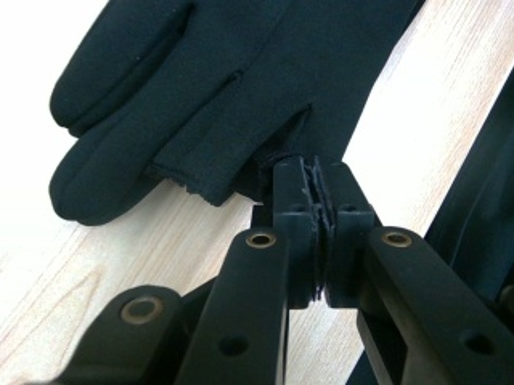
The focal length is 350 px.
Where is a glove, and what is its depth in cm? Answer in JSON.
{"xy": [209, 87], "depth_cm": 12.7}
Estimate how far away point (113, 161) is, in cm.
12.9
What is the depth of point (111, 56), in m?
0.132
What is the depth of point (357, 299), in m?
0.087
